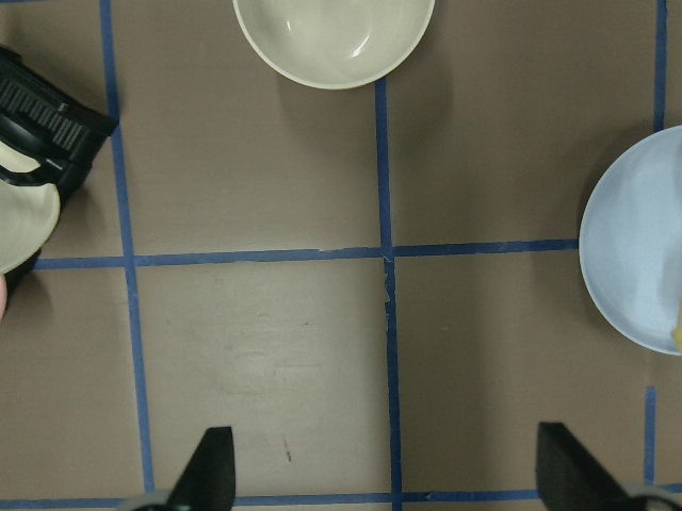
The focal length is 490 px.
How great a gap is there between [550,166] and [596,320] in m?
0.161

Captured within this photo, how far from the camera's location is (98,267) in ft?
1.577

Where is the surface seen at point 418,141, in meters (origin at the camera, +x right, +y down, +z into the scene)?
(0.072, -0.113, 0.479)

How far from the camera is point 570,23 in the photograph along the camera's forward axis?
18.69 inches

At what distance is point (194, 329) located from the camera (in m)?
0.486

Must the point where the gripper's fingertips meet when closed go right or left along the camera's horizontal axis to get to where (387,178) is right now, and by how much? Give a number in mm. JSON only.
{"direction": "right", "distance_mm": 30}

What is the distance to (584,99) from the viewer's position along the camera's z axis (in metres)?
0.481

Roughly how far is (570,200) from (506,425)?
9.18 inches

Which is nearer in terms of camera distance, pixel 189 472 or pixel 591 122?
pixel 189 472

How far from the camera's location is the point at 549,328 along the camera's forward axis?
49.3 cm

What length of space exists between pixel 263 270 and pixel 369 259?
0.341 feet

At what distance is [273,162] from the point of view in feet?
1.567

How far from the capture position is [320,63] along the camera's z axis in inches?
18.38

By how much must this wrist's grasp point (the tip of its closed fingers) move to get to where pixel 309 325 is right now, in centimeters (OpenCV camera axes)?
(-4.6, 0.9, 32.7)

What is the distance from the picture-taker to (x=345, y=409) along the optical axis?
1.618ft

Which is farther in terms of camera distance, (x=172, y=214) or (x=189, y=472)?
(x=172, y=214)

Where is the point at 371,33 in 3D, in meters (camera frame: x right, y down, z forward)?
(0.026, -0.212, 0.466)

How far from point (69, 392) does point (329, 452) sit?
26.4cm

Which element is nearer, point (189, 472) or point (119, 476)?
point (189, 472)

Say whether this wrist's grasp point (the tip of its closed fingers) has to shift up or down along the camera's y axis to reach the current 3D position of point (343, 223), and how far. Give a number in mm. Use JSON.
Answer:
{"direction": "up", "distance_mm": 91}

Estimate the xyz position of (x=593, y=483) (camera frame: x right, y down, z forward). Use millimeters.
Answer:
(57, 52, 112)

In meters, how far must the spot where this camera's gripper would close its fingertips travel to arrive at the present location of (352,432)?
0.355

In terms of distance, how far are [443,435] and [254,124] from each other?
36.1 centimetres

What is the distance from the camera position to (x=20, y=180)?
43.3cm

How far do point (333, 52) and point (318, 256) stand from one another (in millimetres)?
194
